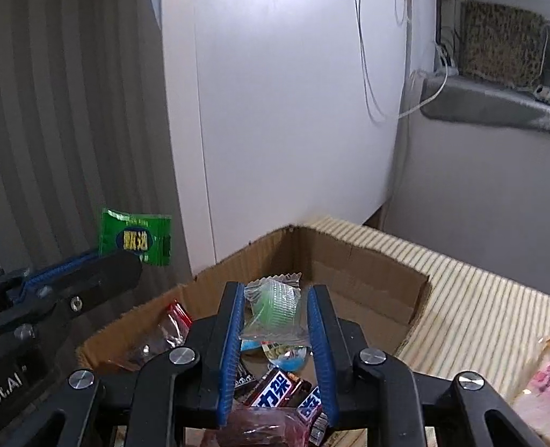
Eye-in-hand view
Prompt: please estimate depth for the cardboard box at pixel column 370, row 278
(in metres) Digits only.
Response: 0.315

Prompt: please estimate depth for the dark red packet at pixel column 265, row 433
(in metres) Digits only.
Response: 0.159

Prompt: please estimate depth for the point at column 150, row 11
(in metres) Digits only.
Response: 0.213

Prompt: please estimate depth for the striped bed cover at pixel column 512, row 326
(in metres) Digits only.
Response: 0.277

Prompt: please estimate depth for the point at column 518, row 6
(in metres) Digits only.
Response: 0.842

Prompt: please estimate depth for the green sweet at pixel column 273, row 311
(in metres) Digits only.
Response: 0.116

